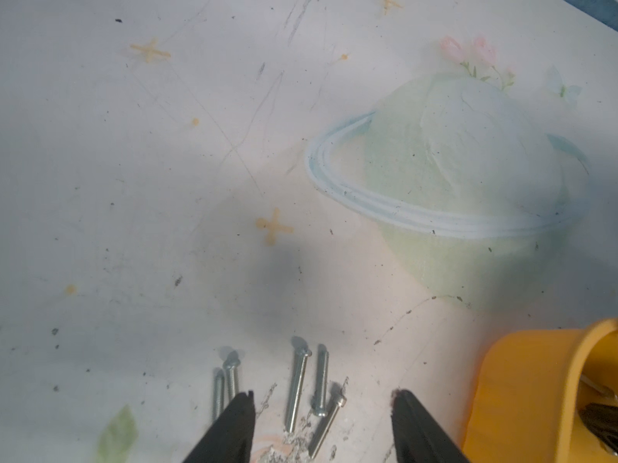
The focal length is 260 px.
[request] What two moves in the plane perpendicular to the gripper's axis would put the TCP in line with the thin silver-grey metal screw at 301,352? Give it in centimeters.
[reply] left by 1.3 centimeters / down by 3.4 centimeters
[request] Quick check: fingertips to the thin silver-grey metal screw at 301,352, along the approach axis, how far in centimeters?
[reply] 5.0 centimeters
